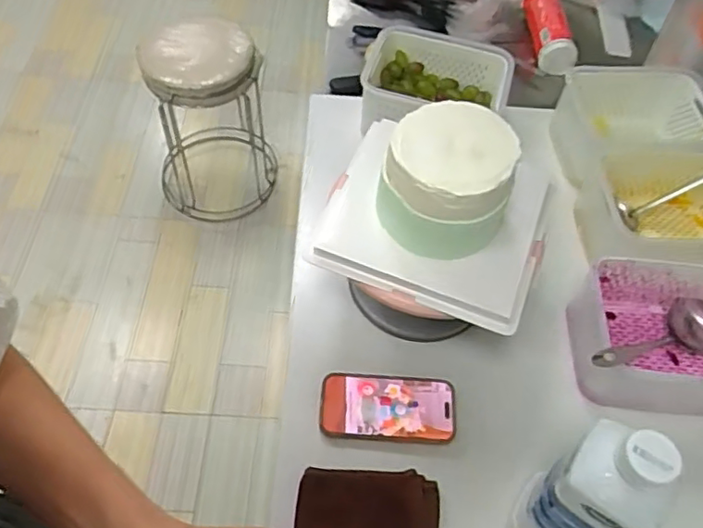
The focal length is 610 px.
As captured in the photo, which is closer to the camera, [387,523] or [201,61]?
[387,523]

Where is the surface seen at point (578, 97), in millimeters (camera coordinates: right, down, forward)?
(348, -255, 939)

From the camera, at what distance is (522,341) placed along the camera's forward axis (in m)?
0.755

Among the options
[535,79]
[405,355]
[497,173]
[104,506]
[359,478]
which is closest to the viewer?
[104,506]

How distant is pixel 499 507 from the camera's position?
0.635 meters

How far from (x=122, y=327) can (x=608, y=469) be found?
1.354 metres

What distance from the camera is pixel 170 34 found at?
1502 mm

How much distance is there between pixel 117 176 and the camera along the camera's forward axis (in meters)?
1.830

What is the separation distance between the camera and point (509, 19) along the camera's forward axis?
41.43 inches

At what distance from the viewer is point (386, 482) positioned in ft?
2.090

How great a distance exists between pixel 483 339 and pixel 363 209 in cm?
23.1

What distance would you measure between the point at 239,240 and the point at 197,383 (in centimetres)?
43.1

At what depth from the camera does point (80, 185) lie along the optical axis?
5.990ft

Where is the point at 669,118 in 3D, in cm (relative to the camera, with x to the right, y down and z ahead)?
(47.4, -21.7, 91.5)

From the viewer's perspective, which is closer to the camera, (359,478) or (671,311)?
(359,478)

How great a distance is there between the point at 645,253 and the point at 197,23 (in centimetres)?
121.8

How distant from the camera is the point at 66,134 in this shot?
1.915 meters

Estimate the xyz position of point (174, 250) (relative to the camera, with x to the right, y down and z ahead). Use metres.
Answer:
(-0.497, -0.037, 1.701)

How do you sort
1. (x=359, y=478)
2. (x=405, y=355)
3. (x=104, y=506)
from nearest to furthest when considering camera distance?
1. (x=104, y=506)
2. (x=359, y=478)
3. (x=405, y=355)

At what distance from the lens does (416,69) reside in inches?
36.48

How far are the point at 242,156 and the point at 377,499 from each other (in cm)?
143.4

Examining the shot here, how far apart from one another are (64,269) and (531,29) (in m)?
1.340

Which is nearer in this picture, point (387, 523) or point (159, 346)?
point (387, 523)
